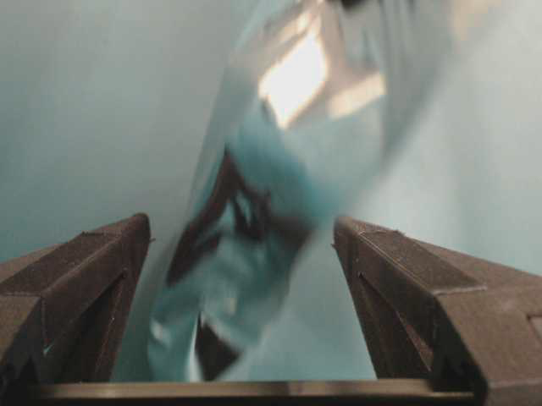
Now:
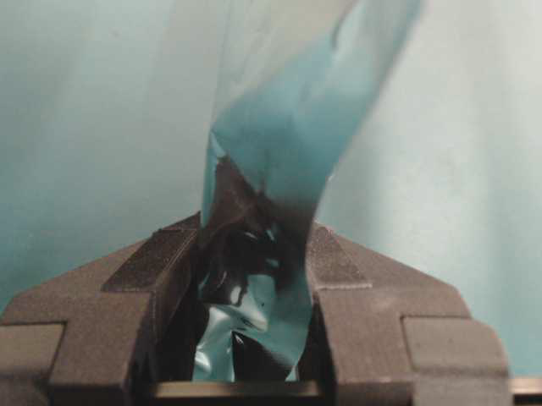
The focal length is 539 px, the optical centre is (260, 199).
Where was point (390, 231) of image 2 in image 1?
hidden
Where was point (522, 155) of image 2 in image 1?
[508, 173]
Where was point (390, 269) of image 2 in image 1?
moved
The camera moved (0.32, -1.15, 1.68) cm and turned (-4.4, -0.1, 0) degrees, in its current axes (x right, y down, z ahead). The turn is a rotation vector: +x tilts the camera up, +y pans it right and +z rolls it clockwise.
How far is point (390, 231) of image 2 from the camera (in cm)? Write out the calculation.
Match in image 1: hidden, so can't triangulate
Estimated depth ≈ 19.2 cm
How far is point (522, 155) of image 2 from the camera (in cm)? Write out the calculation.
Match in image 1: (508, 173)
Lens distortion: small
Corrected for the turn = (508, 173) rotated by (4.4, 0.1, 0) degrees = (511, 131)
Disparity in y = 131 − 155 = -24 px
Pixels from centre = 131 − 199 = -68 px
Depth = (focal length × move down − pixels from centre × move ahead) ÷ disparity = (539 × (-1.15) − (-68) × 1.68) ÷ (-24) = (-619.85 − (-114.24)) ÷ (-24) = -505.61 ÷ (-24) = 21.1 cm
